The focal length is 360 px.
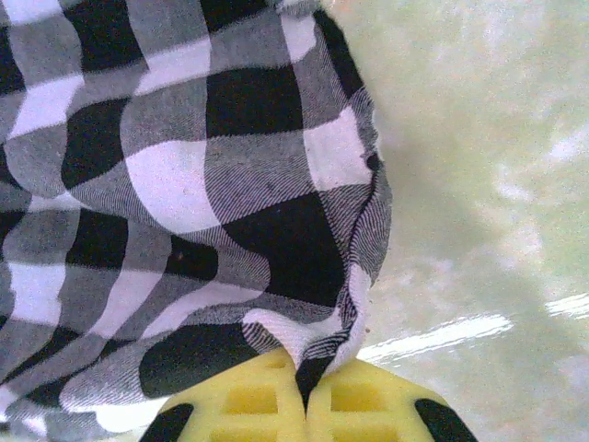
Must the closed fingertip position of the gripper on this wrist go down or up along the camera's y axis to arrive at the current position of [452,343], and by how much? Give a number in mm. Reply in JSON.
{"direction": "down", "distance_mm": 25}

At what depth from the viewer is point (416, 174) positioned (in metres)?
0.17

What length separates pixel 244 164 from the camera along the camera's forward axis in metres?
0.18

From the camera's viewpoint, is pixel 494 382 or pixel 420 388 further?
pixel 494 382

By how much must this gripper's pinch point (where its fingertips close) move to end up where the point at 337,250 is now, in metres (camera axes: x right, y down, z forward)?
(0.017, -0.023, 0.077)

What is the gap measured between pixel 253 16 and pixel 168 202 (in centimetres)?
10.2

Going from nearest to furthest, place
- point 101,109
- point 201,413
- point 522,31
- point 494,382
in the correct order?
point 201,413 → point 522,31 → point 494,382 → point 101,109

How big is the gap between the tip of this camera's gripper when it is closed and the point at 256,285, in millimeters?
94

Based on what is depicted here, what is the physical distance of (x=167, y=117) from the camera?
0.607 feet

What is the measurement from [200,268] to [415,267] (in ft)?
0.37

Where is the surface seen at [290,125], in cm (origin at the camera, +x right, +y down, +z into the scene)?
(-0.3, -4.7, 17.6)

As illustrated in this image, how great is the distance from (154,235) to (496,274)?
17.9 cm

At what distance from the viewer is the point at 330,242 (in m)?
0.17

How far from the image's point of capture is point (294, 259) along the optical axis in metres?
0.18

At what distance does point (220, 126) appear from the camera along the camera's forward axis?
180mm

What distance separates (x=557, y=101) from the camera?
14.7cm

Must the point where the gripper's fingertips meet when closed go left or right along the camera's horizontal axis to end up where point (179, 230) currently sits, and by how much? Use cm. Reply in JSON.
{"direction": "left", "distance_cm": 6.5}

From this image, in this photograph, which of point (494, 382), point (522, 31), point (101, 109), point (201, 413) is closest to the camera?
point (201, 413)

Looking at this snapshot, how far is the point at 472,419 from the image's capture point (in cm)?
18.1

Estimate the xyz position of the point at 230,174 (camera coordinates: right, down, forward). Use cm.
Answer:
(-3.3, -2.3, 17.6)

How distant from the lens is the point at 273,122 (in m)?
0.18

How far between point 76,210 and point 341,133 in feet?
0.54

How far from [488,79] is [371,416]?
0.493 feet

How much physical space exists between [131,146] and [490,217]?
182mm

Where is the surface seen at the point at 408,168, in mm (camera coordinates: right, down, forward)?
(53, -25, 170)

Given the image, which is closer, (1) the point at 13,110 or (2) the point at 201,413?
(2) the point at 201,413

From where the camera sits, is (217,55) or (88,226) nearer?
(217,55)
